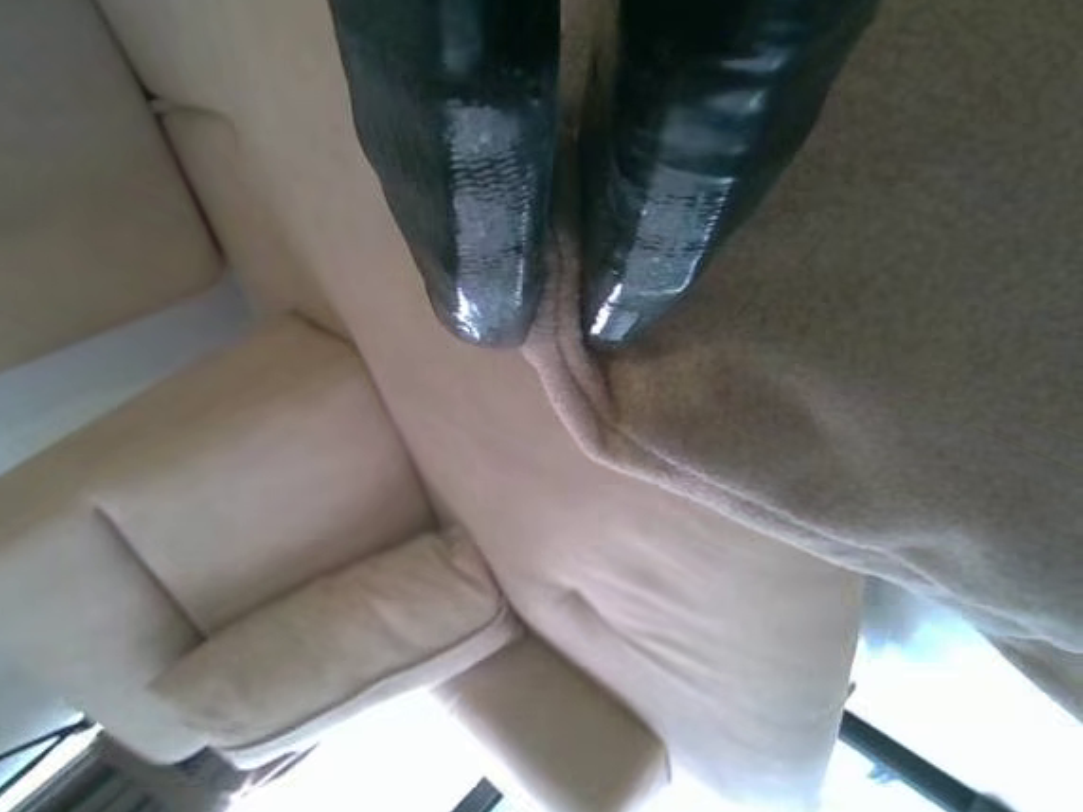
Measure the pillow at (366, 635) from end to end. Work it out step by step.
True span ≈ 44.2 cm
Endpoints: (182, 716), (491, 581)
Apparent span = √((491 - 182)² + (716 - 581)²) = 337 px
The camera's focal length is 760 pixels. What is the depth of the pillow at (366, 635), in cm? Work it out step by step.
Distance = focal length · true span / apparent span = 760 · 44.2 / 337 = 99.7 cm
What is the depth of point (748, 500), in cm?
10.9
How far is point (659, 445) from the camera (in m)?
0.105
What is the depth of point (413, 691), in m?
1.069
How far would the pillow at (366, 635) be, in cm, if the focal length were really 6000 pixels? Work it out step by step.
Distance = focal length · true span / apparent span = 6000 · 44.2 / 337 = 786.9 cm
